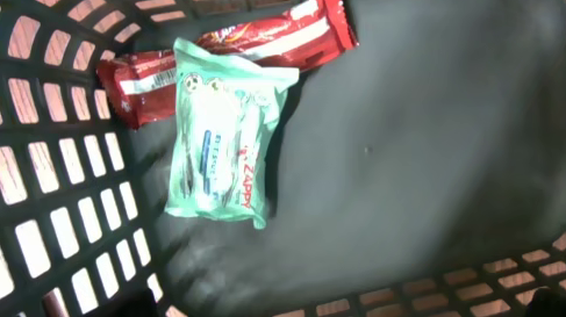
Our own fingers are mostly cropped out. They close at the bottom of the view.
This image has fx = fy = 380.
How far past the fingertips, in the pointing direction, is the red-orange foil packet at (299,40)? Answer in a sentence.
Measured along the approach axis, the fingertips are short of the red-orange foil packet at (299,40) by 20.9 centimeters.
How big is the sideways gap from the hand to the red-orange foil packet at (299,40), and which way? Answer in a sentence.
The side-to-side move that centers the gripper on the red-orange foil packet at (299,40) is 2.8 centimeters left.
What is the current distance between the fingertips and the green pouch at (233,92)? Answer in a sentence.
The gap between the jaw tips and the green pouch is about 18.5 centimeters.
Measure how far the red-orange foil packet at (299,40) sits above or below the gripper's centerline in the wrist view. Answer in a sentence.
In the eye-in-hand camera, the up/down gap between the gripper's aim and the red-orange foil packet at (299,40) is 4.1 centimeters up.
